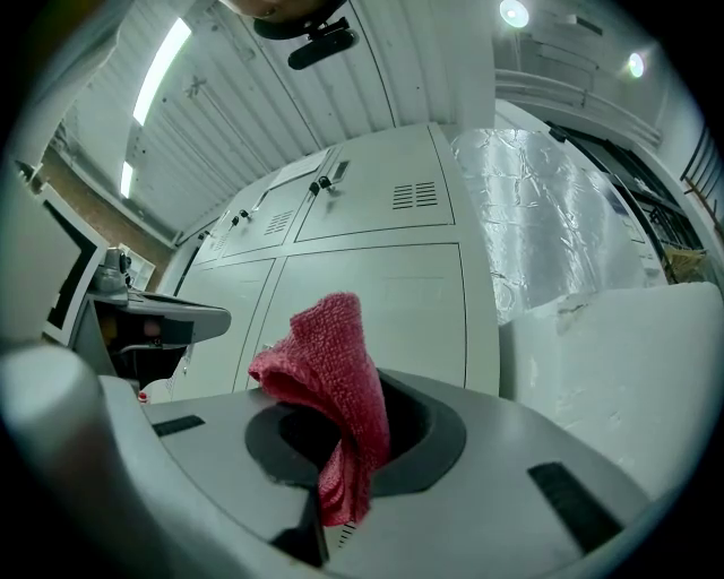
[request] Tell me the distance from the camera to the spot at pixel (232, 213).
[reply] about 54.9 cm
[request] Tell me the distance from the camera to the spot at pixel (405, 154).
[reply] about 30.7 cm
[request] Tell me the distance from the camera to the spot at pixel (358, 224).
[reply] about 25.1 cm
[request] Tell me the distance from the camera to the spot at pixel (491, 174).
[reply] about 29.7 cm
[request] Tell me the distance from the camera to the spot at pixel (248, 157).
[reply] about 140.2 cm
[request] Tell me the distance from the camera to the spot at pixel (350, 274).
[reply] about 21.4 cm
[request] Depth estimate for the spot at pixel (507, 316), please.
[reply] about 18.6 cm
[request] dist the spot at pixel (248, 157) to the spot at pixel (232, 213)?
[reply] about 158.6 cm
